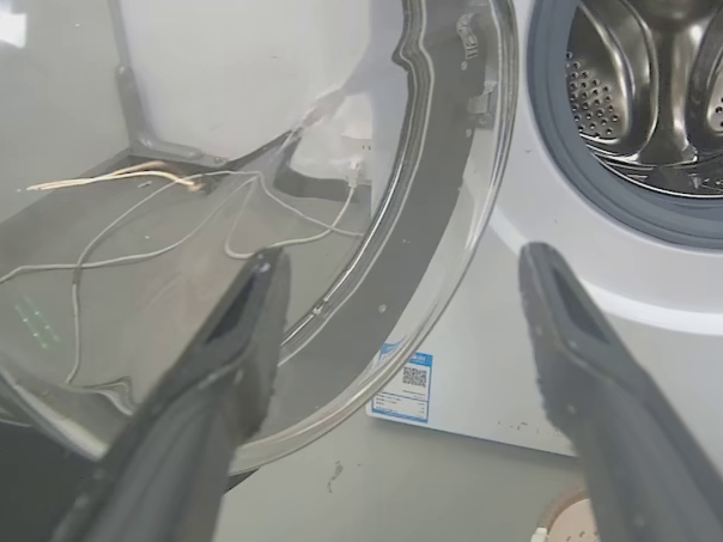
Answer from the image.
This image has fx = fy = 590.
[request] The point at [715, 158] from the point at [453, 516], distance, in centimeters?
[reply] I'd say 61.5 cm.
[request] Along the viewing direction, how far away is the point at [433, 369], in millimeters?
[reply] Around 648 mm.
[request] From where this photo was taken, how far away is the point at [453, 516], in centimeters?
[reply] Roughly 64.2 cm from the viewpoint.
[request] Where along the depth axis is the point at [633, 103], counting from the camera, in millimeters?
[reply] Somewhere near 795 mm.
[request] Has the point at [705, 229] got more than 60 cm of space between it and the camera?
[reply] no
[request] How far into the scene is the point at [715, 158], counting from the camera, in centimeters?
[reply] Close to 80.1 cm.
